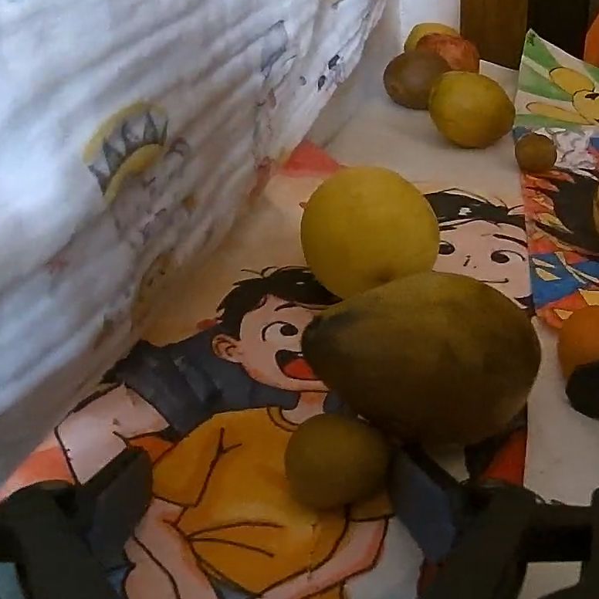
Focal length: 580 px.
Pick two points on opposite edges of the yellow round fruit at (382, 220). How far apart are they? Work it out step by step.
Actual size ≈ 5.4 cm
Edges: (301, 248), (430, 204)
Apparent size = sqrt((430 - 301)^2 + (248 - 204)^2) = 136 px
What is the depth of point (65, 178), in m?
0.116
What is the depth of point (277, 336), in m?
0.220
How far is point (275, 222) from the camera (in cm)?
27.9
